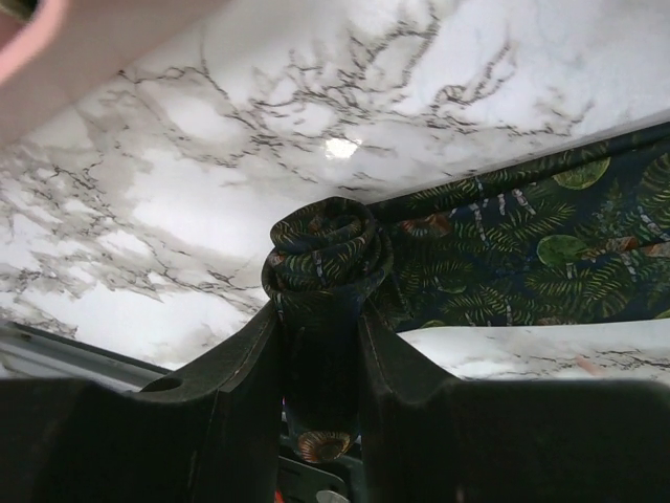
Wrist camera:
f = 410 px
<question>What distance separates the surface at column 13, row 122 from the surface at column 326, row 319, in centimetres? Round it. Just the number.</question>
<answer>23</answer>
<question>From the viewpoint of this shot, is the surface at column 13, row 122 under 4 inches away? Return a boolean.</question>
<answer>False</answer>
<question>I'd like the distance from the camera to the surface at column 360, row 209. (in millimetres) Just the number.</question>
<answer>145</answer>
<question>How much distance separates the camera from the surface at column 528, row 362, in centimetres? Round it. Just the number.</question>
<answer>19</answer>
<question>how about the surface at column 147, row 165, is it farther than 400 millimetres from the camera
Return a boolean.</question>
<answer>False</answer>
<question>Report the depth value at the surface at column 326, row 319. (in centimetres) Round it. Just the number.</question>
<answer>12</answer>
